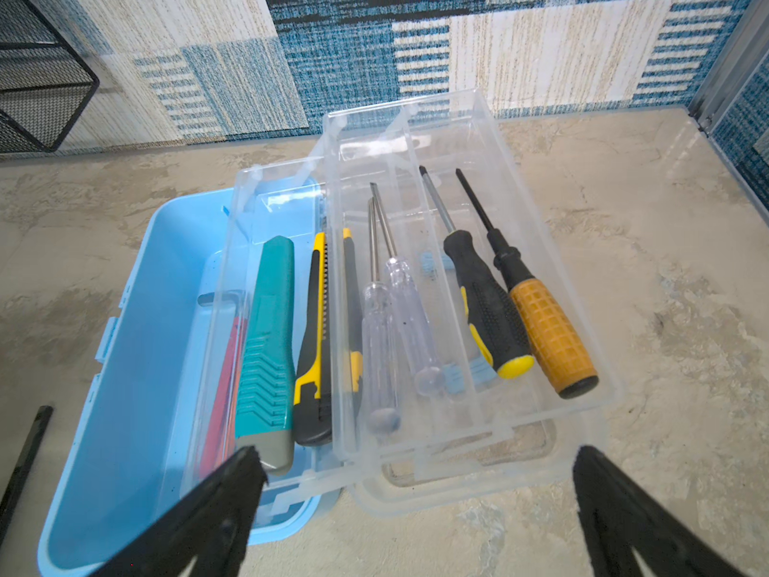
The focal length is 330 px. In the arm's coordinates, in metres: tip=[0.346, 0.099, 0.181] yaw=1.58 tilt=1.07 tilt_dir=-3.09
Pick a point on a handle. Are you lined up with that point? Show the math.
Handle: at (494, 321)
Going straight down, the gripper lands at: (435, 501)
Gap right in the picture ≈ 0.037 m
Gap up in the picture ≈ 0.061 m
Picture right, in the arm's axes = (cos(yaw), sin(yaw)) = (cos(1.58), sin(1.58)) = (-0.009, 1.000)
Picture up, in the arm's axes = (-sin(yaw), cos(yaw)) = (-1.000, -0.009)
Move = gap right * picture right + gap up * picture up = 0.037 * (-0.009, 1.000) + 0.061 * (-1.000, -0.009) = (-0.061, 0.036) m
Goal = tip + move = (0.346, 0.099) + (-0.061, 0.036) = (0.285, 0.135) m
Distance to move = sqrt((-0.061)^2 + 0.036^2) = 0.071 m
Lined up (within 0.02 m)? 0.071 >= 0.02, so no
